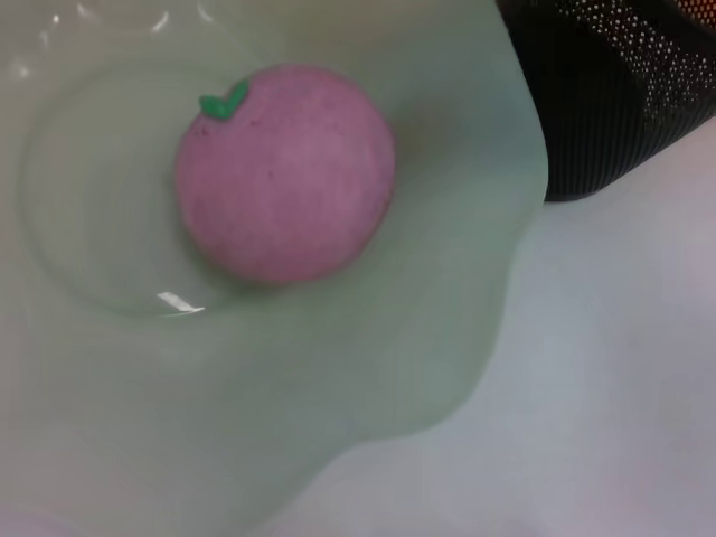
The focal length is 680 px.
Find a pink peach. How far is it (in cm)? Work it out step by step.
Pixel: (285, 168)
Endpoints: (173, 175), (393, 175)
Size in pixels = 393 - 173 = 220 px
Physical size ≈ 6.4 cm
Depth = focal length × physical size / size in pixels = 680 × 6.4 / 220 = 19.8 cm
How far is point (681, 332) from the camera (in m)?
0.260
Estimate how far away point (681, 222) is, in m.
0.274
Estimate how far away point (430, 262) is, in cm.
20.4
